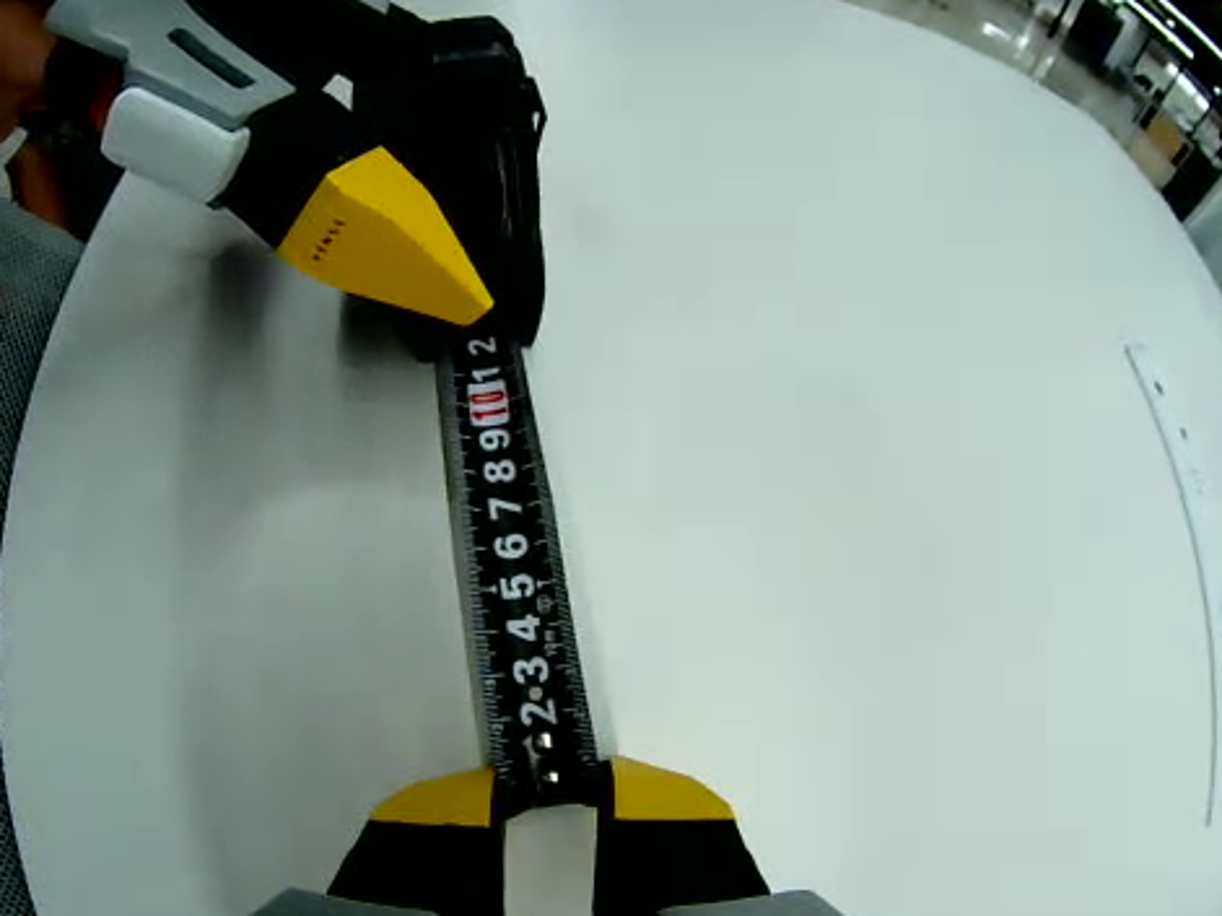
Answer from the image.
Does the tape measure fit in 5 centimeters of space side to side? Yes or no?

yes

